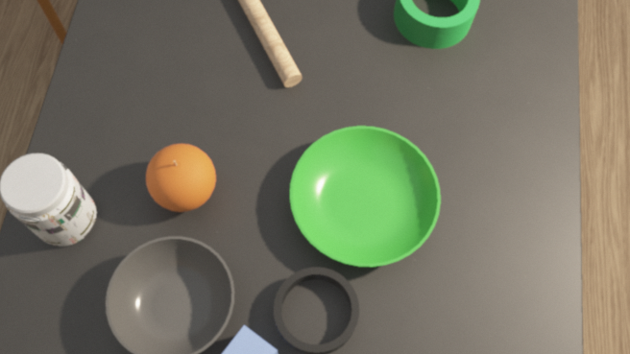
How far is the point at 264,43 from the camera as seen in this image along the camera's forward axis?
0.854 meters

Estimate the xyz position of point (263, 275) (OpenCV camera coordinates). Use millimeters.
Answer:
(-58, 112, 757)

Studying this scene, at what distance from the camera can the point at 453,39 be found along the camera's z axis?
87.0cm

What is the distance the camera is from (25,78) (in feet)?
6.155

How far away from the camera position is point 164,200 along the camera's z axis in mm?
736

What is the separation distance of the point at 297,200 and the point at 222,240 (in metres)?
0.098

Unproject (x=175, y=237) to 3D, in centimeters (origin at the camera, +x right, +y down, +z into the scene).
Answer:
(-15.1, 6.6, 72.9)

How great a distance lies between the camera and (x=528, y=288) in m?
0.759

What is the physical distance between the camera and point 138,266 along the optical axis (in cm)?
73.3

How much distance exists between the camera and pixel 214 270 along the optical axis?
2.413 feet

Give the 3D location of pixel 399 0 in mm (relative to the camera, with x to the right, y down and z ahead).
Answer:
(108, -224, 854)

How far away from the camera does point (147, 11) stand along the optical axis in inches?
35.10

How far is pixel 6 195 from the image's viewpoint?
669 mm
